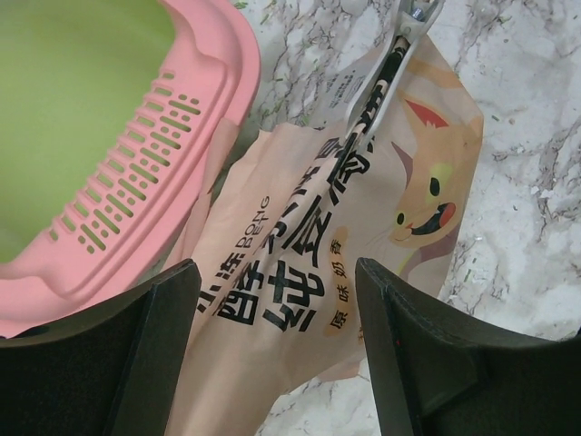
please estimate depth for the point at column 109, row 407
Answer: Around 7.6 cm.
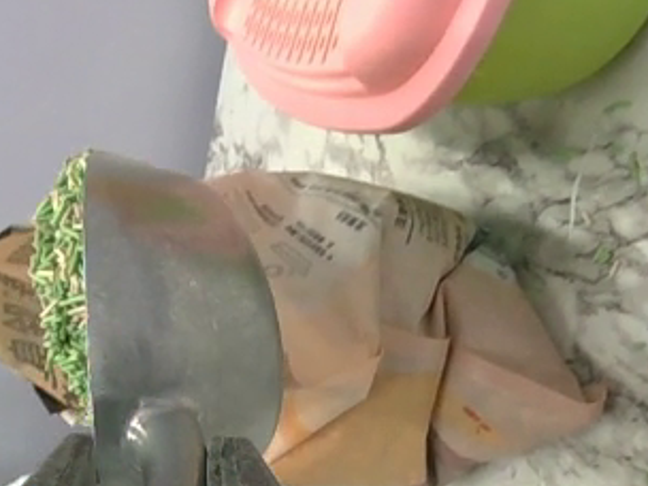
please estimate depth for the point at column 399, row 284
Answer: Around 31.9 cm.
